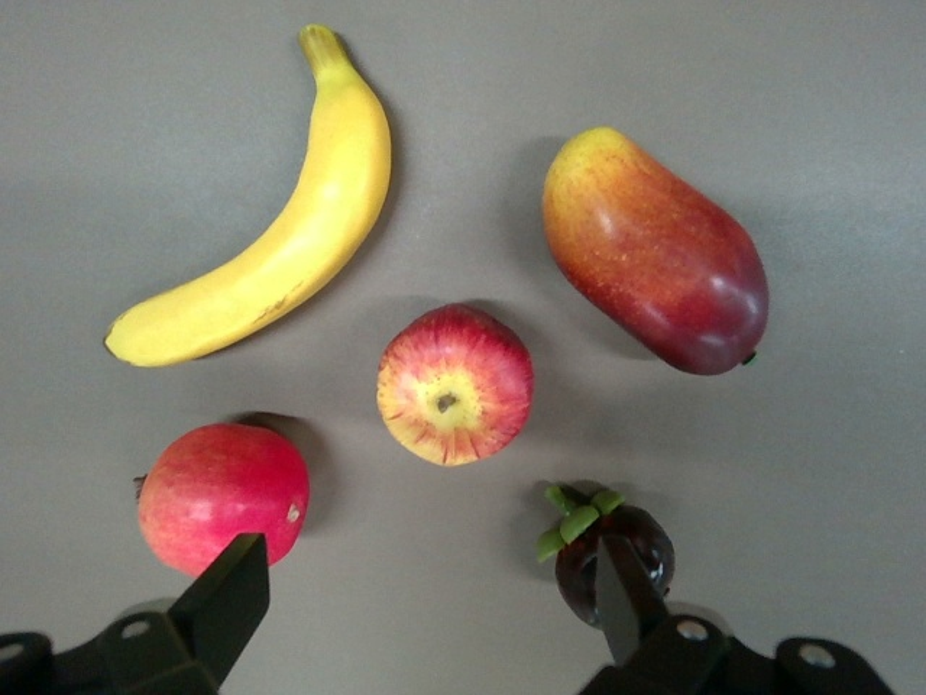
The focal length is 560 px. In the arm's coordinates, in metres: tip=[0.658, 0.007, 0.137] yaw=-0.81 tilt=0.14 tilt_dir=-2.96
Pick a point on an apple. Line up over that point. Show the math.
Apple: at (455, 384)
Where the gripper would land: (457, 461)
Gap right in the picture ~ -0.001 m
Gap up in the picture ~ 0.034 m
Picture right, in the arm's axes = (cos(yaw), sin(yaw)) = (cos(-0.81), sin(-0.81)) = (0.689, -0.724)
Picture up, in the arm's axes = (-sin(yaw), cos(yaw)) = (0.724, 0.689)
Move = gap right * picture right + gap up * picture up = -0.001 * (0.689, -0.724) + 0.034 * (0.724, 0.689) = (0.024, 0.024) m
Goal = tip + move = (0.658, 0.007) + (0.024, 0.024) = (0.682, 0.031) m
Distance to move = sqrt(0.024**2 + 0.024**2) = 0.034 m
Lined up already (within 0.02 m)? 0.034 >= 0.02, so no
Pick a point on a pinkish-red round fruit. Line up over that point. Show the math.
Pinkish-red round fruit: at (229, 478)
Where the gripper would land: (457, 461)
Gap right in the picture ~ -0.106 m
Gap up in the picture ~ -0.011 m
Picture right, in the arm's axes = (cos(yaw), sin(yaw)) = (cos(-0.81), sin(-0.81)) = (0.689, -0.724)
Picture up, in the arm's axes = (-sin(yaw), cos(yaw)) = (0.724, 0.689)
Move = gap right * picture right + gap up * picture up = -0.106 * (0.689, -0.724) + (-0.011) * (0.724, 0.689) = (-0.081, 0.069) m
Goal = tip + move = (0.658, 0.007) + (-0.081, 0.069) = (0.577, 0.076) m
Distance to move = sqrt((-0.081)**2 + 0.069**2) = 0.106 m
Lined up already (within 0.02 m)? 0.106 >= 0.02, so no
